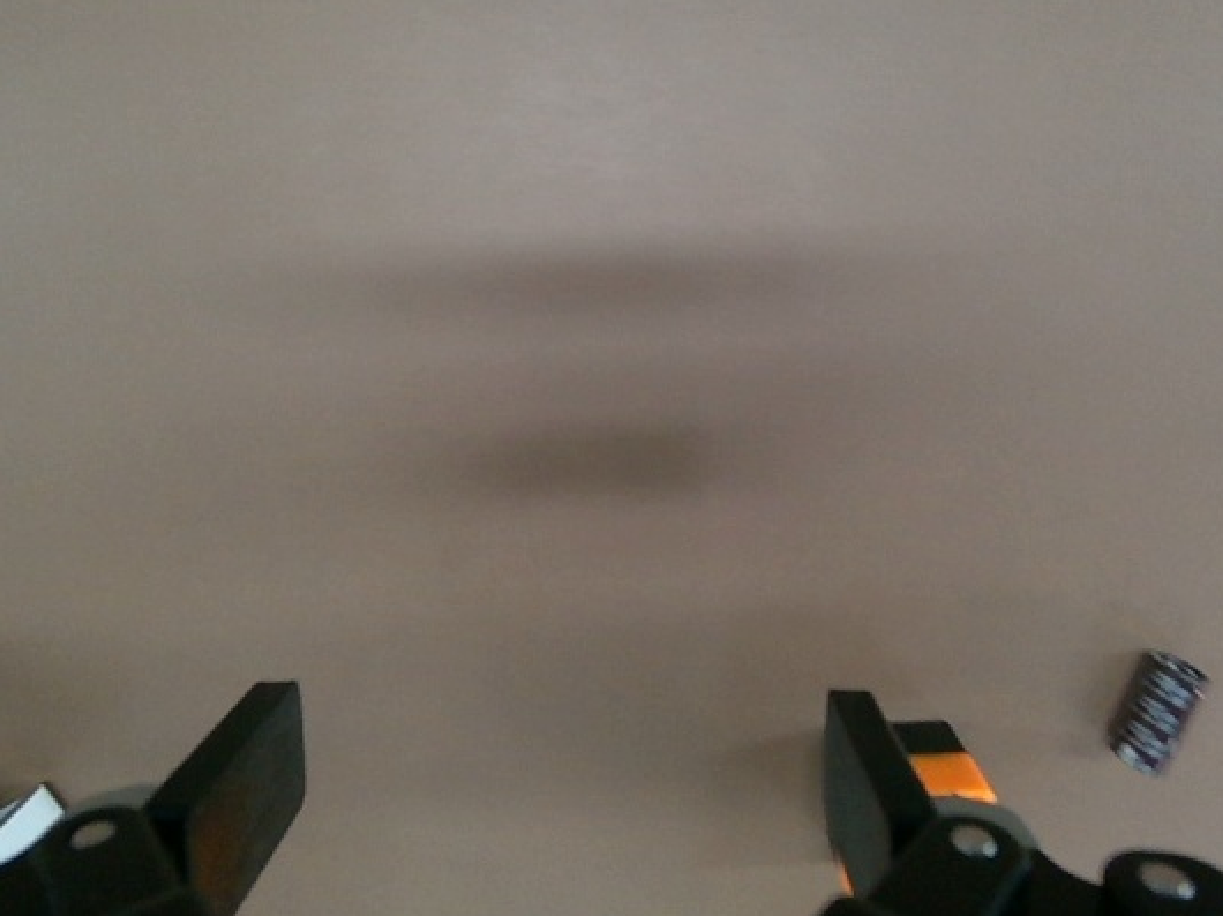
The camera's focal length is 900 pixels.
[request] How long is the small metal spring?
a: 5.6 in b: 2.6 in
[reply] b: 2.6 in
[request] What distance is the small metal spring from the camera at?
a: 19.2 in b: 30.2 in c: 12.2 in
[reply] a: 19.2 in
